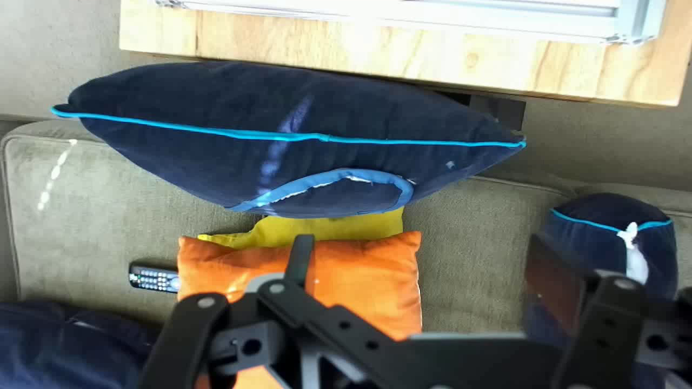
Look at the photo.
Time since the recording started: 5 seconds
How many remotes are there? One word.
One

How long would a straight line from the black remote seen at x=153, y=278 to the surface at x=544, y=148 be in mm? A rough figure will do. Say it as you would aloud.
Nine hundred ninety-seven millimetres

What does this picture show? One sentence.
A view from above of a couch with dark blue, orange and yellow cushions or fabric items on it, with black gripper parts in the foreground.

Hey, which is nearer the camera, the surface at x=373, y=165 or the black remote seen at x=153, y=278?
The surface at x=373, y=165

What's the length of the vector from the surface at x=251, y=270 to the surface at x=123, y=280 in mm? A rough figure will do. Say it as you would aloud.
Four hundred millimetres

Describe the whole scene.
A brownish-grey couch is seen from above, with dark navy items trimmed in bright blue, an orange cushion and something yellow behind it. A black remote lies on the seat, and a light wooden surface runs along the top. Black gripper parts cover some of the bottom of the view.

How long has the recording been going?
The recording has been going for 5 seconds.

